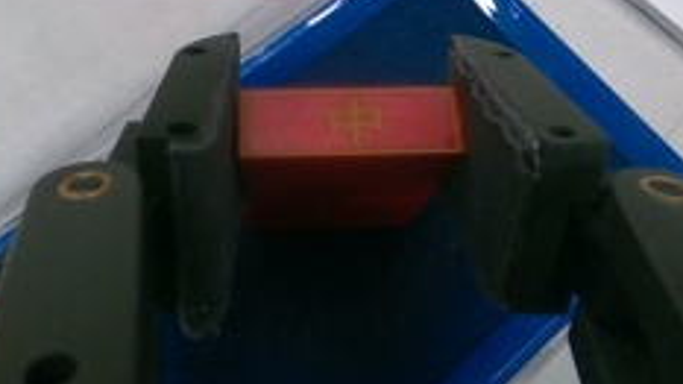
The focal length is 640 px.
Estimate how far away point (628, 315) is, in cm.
7.2
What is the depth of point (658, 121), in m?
0.15
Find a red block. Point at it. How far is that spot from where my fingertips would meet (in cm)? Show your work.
Where the fingertips would meet: pixel (327, 122), depth ≈ 10.8 cm
Red block: pixel (347, 150), depth ≈ 9.9 cm
Forward = object depth - fingertip depth = 9.9 - 10.8 = -0.9 cm
Right of the fingertips ≈ 0.3 cm
Down from the fingertips ≈ 0.5 cm
Total distance = √(forward² + right² + down²) = √((-0.9)² + 0.3² + 0.5²) = 1.1 cm
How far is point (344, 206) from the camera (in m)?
0.12
